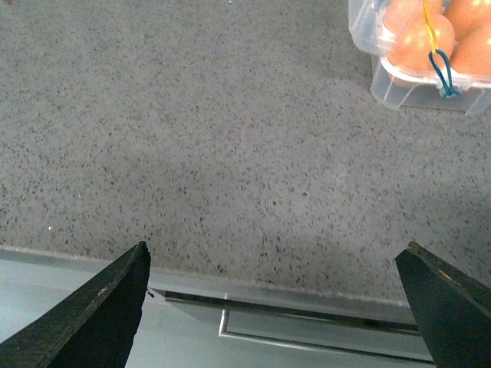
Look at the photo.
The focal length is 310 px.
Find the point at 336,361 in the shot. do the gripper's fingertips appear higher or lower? higher
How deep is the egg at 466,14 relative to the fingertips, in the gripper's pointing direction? 0.191 m
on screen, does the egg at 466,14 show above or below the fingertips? above
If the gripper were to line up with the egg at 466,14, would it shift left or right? right
